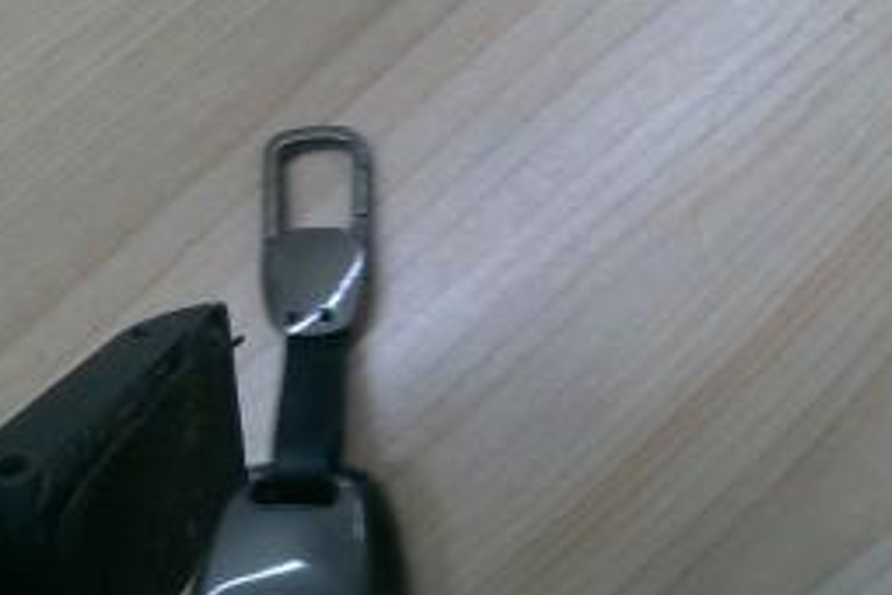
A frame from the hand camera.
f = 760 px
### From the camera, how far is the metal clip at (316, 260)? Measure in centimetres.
14.6 cm

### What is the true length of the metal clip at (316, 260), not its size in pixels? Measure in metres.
0.043 m

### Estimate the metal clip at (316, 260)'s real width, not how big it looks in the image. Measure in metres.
0.021 m

